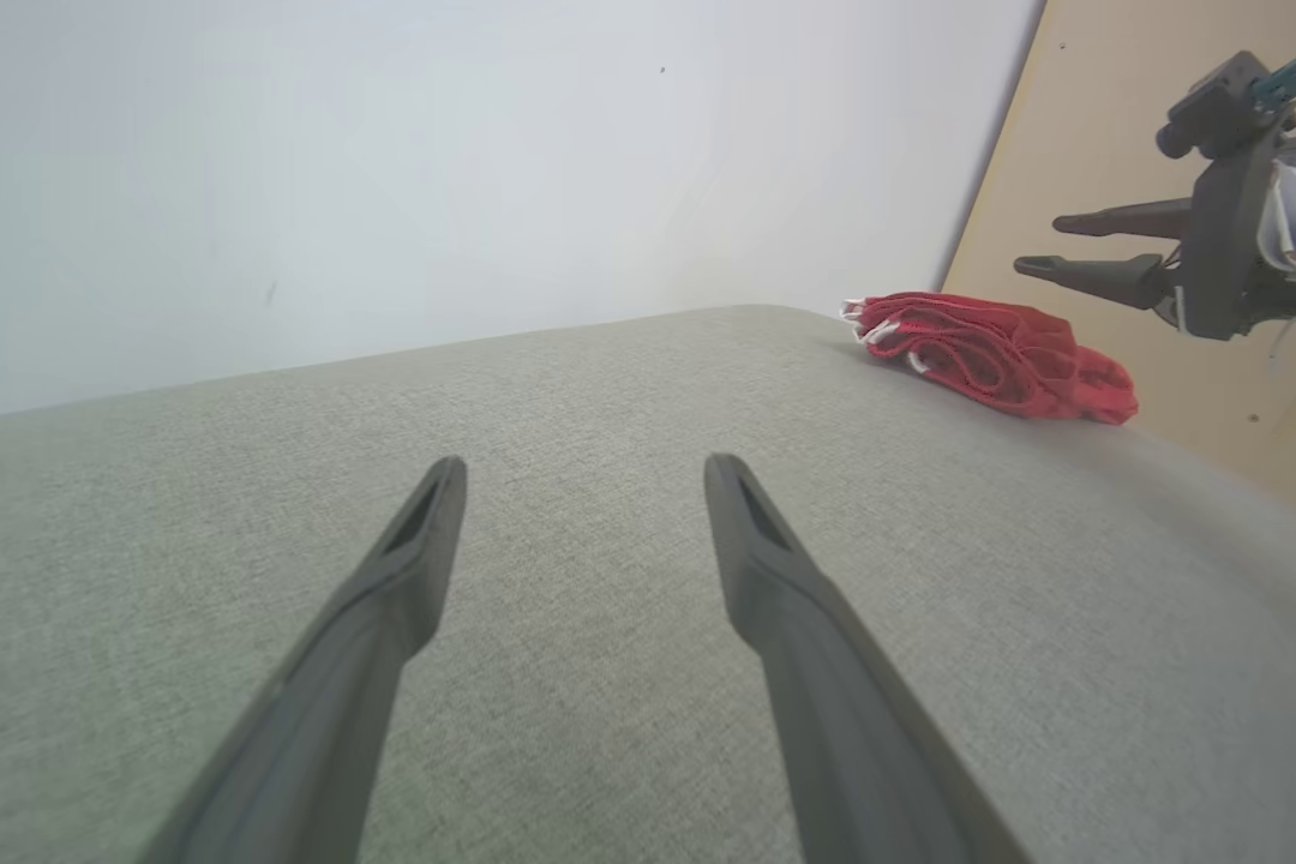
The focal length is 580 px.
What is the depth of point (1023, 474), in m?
0.291
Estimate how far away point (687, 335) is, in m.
0.430
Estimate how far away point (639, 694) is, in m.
0.147
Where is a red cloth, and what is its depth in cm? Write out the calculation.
Location: (991, 349)
Endpoints: (854, 323), (1131, 385)
Span in pixels = √((1131 - 854)² + (385 - 323)²) = 284 px
Real span ≈ 18.3 cm
Distance from the camera = focal length · real span / span in pixels = 580 · 18.3 / 284 = 37.4 cm
